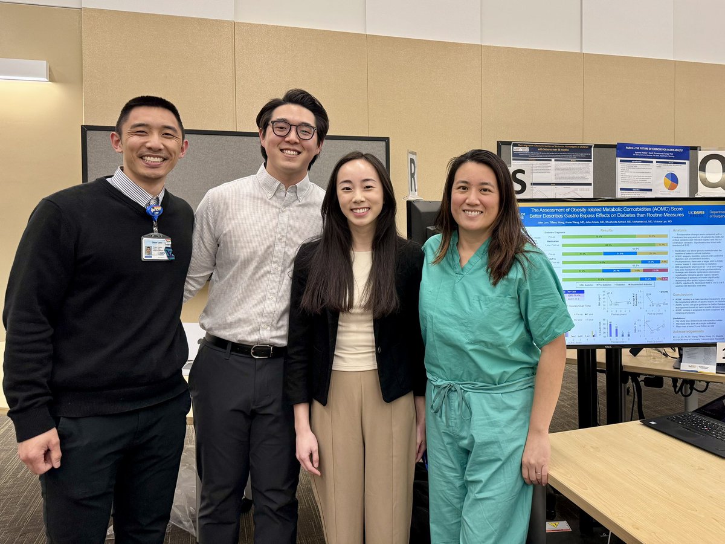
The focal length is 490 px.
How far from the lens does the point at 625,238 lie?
63.1 inches

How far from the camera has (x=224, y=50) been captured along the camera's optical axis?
4.07 meters

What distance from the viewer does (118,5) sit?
3.85 m

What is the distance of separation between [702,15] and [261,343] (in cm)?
614

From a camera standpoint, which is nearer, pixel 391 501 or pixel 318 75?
pixel 391 501

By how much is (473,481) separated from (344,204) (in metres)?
0.82

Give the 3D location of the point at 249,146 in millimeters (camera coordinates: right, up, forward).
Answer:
(-942, 1042, 4047)

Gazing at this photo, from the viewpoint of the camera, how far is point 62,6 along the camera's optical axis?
3.85m

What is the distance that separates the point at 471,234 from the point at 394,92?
11.4ft

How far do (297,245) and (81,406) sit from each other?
2.52ft

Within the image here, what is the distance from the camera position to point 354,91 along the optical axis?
4375mm

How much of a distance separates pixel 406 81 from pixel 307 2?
1.11m

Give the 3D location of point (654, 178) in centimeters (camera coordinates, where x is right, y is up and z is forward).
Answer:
(177, 57, 295)

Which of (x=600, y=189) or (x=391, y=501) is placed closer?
(x=391, y=501)

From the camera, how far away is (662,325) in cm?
161

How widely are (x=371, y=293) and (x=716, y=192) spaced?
2.17 metres

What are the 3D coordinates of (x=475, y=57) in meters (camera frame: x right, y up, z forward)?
(1.09, 2.05, 4.66)

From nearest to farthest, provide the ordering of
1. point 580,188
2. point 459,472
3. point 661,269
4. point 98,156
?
point 459,472
point 661,269
point 98,156
point 580,188

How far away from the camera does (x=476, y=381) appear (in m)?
1.24

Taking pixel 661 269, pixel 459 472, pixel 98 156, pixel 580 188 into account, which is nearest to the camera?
pixel 459 472

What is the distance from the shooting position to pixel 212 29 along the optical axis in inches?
159

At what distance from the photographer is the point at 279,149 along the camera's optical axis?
1.59 metres

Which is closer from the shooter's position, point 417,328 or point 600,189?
point 417,328
